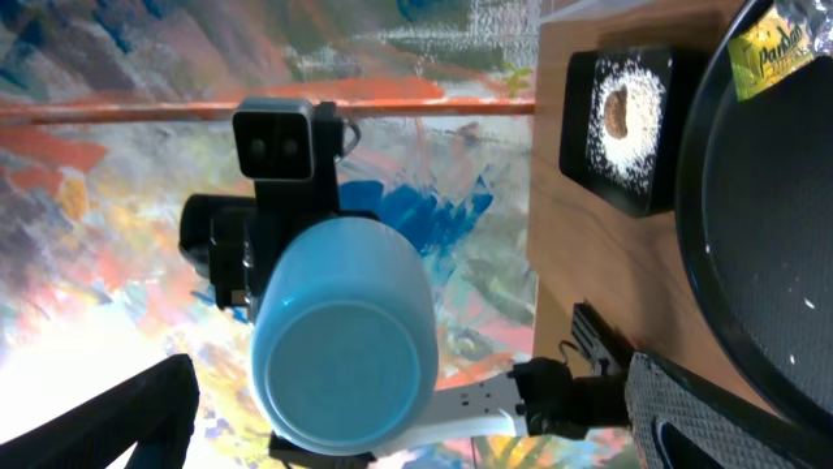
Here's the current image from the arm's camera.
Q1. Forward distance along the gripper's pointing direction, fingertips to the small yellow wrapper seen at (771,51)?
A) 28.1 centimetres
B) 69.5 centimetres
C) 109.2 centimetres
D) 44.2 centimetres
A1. A

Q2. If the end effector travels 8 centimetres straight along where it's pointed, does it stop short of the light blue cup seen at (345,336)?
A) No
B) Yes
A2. A

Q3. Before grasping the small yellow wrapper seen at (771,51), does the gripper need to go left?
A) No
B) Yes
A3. A

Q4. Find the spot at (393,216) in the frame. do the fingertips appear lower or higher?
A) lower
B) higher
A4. A

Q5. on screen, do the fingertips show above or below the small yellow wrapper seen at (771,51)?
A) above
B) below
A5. B

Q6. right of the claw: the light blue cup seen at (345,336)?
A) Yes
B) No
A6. B

